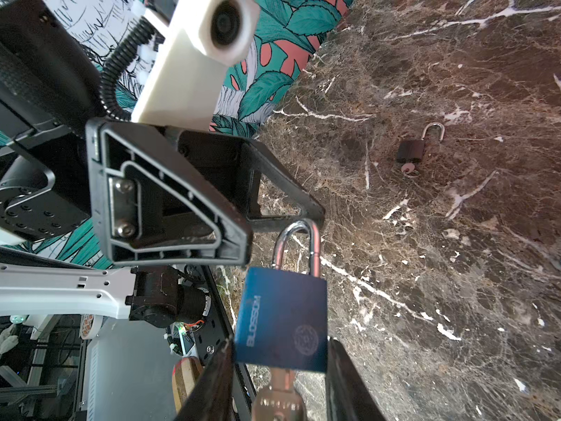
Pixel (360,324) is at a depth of 296 millimeters.
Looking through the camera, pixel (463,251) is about 265 millimeters away.
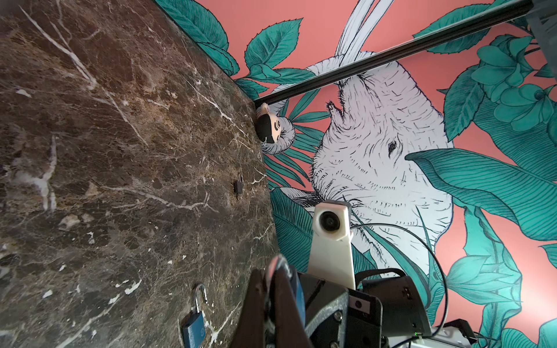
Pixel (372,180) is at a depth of 728 millimeters.
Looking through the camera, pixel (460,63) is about 668 millimeters away.
